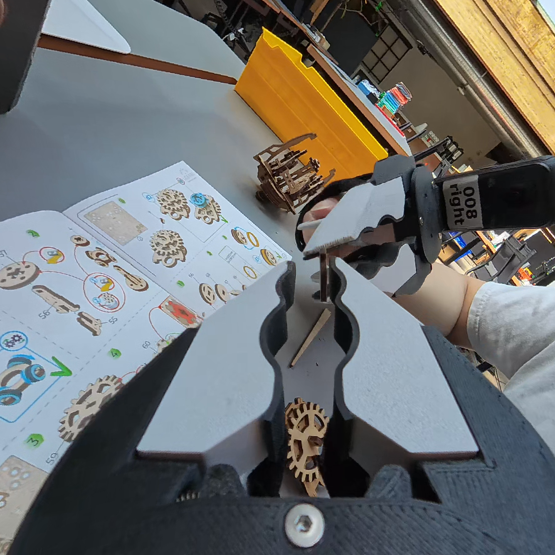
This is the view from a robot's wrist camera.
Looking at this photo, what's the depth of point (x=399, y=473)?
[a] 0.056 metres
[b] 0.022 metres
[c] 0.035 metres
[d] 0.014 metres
[a]
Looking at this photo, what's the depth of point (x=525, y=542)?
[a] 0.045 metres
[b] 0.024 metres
[a]
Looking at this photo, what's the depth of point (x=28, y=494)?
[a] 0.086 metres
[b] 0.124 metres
[b]
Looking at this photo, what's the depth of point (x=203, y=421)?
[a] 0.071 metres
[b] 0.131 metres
[a]
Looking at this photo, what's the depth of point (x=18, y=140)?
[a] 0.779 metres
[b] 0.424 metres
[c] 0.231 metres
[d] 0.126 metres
[c]
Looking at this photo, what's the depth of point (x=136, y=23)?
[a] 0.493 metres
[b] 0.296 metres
[a]
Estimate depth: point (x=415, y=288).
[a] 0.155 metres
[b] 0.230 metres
[b]
